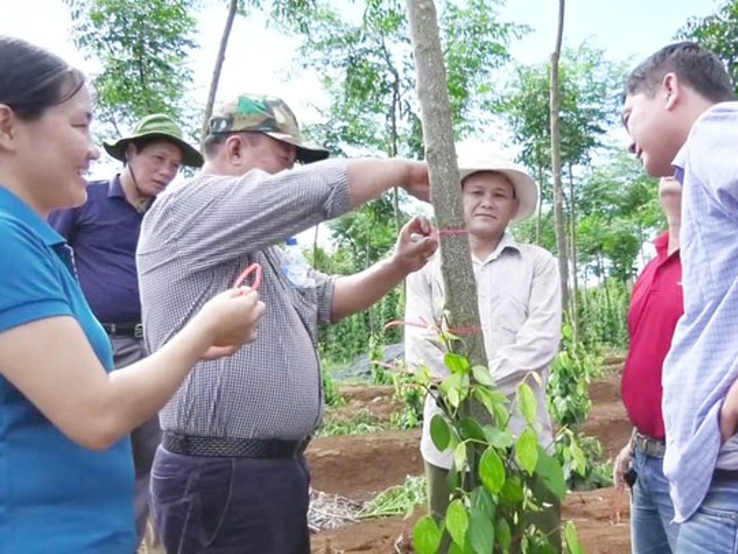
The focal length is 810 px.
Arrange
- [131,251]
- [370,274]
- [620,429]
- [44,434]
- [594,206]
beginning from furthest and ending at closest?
[594,206] > [620,429] > [131,251] > [370,274] > [44,434]

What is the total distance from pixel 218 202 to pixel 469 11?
1025 centimetres

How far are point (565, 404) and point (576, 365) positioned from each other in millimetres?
325

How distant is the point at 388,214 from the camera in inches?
497

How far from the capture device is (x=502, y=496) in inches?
71.3

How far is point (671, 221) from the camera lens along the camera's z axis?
7.25 ft

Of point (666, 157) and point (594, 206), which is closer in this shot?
point (666, 157)

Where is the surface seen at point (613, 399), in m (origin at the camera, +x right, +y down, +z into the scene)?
(2.81, 1.41, 9.36)

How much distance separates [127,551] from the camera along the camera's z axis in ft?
4.32

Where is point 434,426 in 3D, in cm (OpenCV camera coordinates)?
(14, 33, 179)

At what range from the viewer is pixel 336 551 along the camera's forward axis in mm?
3828

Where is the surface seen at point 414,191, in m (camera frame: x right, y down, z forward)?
(0.11, -0.20, 1.89)

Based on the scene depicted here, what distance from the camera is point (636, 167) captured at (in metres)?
16.7

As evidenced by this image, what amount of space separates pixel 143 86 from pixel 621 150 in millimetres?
9757

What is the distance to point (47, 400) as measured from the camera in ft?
3.62

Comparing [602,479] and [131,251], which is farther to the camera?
[602,479]

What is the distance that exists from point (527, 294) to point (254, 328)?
168 centimetres

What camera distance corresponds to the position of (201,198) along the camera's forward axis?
1765mm

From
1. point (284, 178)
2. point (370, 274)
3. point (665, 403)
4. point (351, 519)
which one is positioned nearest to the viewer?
point (665, 403)

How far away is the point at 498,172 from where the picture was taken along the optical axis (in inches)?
109

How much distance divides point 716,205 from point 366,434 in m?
6.10

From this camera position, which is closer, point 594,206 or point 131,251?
point 131,251

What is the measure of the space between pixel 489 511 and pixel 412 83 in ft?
31.0
